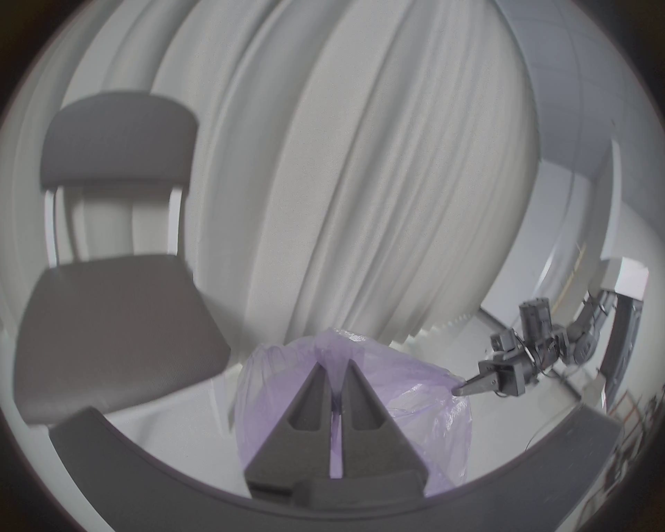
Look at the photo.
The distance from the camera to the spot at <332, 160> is 14 inches.
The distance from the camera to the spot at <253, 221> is 15 inches.
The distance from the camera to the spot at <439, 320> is 53 inches.
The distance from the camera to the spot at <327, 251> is 21 inches.
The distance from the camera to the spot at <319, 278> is 22 inches.
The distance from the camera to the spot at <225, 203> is 12 inches.
